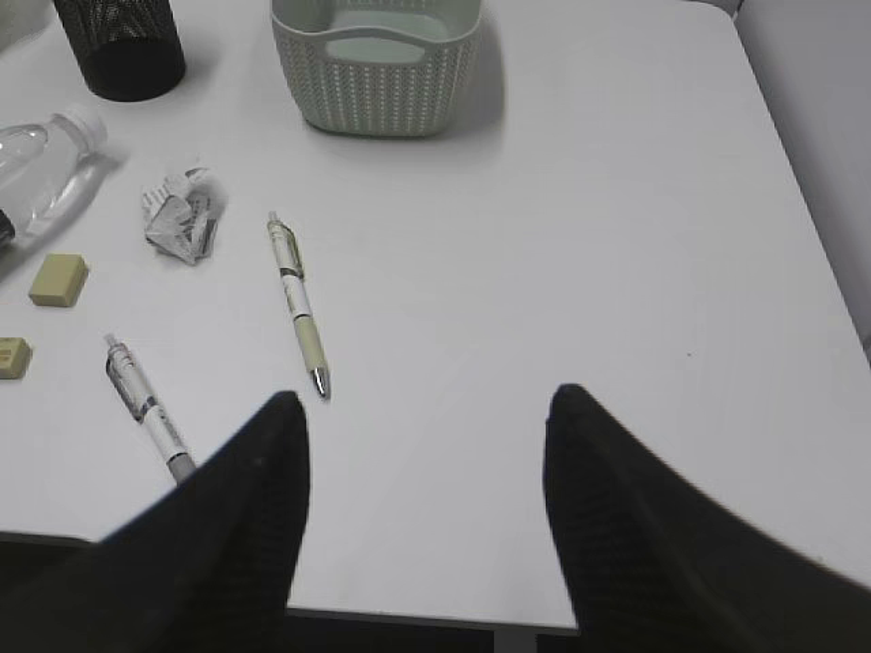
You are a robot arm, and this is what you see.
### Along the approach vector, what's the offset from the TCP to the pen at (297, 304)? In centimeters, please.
Counting only the direction the gripper points, the pen at (297, 304) is ahead of the jaw tips by 27.1 cm.

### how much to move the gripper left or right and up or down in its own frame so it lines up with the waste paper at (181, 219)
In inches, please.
The in-plane displacement from the gripper axis to the waste paper at (181, 219) amounts to 6.2 in left and 2.3 in down.

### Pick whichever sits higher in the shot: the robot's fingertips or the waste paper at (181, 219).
In the shot, the waste paper at (181, 219) appears higher than the robot's fingertips.

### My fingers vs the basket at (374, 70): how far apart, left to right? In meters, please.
The TCP must translate sideways to align with the basket at (374, 70), by 0.031 m left.

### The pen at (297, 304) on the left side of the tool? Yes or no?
yes

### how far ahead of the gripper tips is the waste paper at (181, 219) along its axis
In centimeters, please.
The fingertips would draw level with the waste paper at (181, 219) after a forward move of 32.6 cm.

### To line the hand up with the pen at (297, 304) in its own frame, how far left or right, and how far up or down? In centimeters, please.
To line the gripper up with the pen at (297, 304) in its own frame, it should move 7.7 cm left and 9.6 cm down.

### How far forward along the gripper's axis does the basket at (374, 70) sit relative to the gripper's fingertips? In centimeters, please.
The forward distance from the fingertips along the approach axis to the basket at (374, 70) is 37.3 cm.

